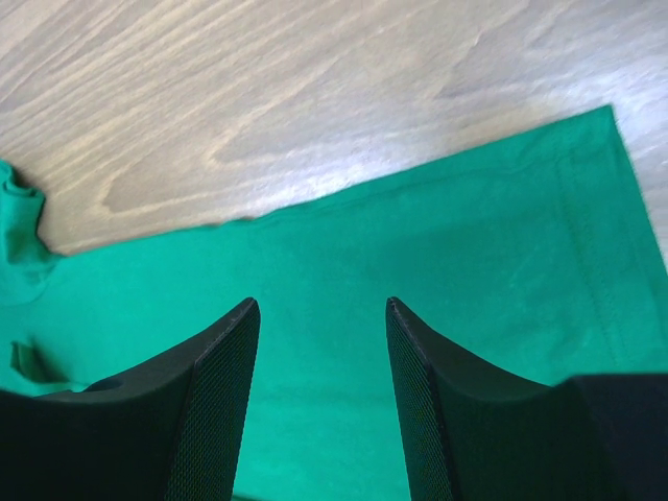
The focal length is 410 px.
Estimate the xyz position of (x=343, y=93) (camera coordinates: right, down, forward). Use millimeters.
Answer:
(3, -79, 202)

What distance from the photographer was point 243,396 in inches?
4.91

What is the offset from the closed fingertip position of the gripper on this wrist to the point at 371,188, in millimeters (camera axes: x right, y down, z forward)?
(23, -52, 59)

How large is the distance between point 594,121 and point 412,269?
0.330 ft

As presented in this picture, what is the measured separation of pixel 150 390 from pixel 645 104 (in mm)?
191

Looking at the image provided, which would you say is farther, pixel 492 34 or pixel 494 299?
pixel 494 299

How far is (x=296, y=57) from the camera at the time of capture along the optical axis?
0.208 metres

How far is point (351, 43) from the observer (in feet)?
0.641

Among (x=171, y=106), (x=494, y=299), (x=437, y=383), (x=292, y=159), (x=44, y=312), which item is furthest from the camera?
(x=44, y=312)

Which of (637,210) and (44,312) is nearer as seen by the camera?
(637,210)

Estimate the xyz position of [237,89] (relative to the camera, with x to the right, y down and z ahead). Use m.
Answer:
(-0.055, -0.091, 0.226)

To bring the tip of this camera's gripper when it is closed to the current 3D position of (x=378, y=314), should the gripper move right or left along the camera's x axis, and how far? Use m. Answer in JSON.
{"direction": "right", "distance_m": 0.029}

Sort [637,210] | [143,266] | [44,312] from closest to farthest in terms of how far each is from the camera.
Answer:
[637,210], [143,266], [44,312]

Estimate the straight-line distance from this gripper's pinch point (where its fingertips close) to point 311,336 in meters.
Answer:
0.100

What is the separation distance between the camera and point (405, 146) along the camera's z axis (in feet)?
0.643

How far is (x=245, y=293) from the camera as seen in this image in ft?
0.840

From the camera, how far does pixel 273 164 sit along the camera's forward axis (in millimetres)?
227

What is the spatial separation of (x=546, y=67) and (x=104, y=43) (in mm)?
257

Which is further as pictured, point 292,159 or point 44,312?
point 44,312

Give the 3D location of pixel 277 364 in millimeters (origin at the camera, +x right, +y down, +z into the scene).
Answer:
(-38, 71, 259)

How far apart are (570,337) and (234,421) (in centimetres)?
15.3

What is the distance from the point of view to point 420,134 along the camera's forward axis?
192 millimetres

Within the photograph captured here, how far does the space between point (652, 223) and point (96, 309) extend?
0.356 meters

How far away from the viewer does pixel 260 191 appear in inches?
9.25

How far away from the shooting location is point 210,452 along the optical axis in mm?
93

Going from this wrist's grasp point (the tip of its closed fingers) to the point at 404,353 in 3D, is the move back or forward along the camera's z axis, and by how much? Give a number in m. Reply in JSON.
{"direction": "back", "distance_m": 0.038}

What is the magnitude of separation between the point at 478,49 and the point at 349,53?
60 millimetres
